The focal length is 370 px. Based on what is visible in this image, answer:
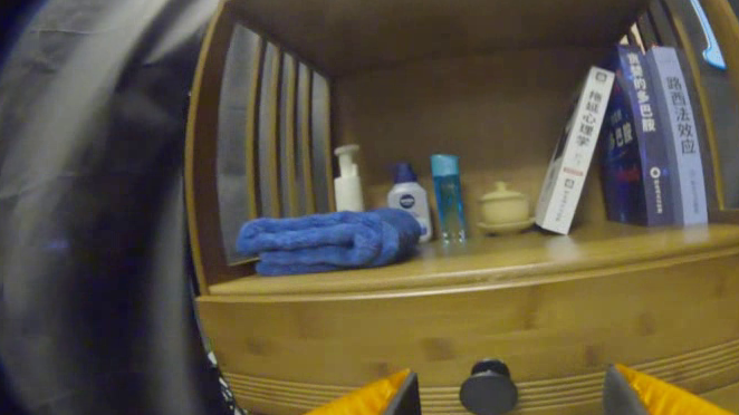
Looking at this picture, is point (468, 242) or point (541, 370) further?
point (468, 242)

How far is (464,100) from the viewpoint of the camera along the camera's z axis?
0.612m

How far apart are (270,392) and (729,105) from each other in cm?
57.2

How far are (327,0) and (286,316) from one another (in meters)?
0.422

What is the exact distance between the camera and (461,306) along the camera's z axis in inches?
9.36

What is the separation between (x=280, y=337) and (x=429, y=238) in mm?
332

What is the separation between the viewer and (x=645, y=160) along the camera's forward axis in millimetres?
333

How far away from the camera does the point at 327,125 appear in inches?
26.43

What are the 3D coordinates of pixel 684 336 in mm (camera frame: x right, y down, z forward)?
(221, 110, 176)

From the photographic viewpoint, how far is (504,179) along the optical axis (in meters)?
0.589

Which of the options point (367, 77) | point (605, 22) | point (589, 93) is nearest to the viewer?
point (589, 93)

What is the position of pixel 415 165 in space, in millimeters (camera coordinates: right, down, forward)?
(79, -84, 642)

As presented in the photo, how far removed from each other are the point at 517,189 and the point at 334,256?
37.3 centimetres

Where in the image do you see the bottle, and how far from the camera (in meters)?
(347, 180), 0.596 meters

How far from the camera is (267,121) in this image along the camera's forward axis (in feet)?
1.609

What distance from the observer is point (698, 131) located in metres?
0.281

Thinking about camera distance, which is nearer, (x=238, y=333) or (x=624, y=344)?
(x=624, y=344)

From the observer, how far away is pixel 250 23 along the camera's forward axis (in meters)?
0.436
